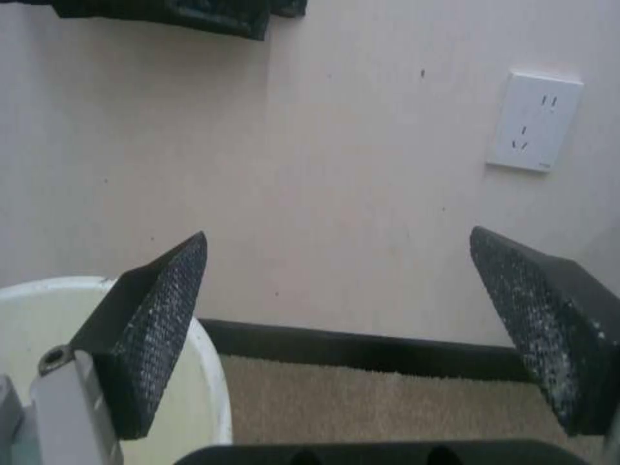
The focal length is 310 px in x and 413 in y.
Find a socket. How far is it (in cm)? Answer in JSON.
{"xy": [535, 121], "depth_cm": 38.3}
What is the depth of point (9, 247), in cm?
48.9
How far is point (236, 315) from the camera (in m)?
0.530
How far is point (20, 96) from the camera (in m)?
0.394
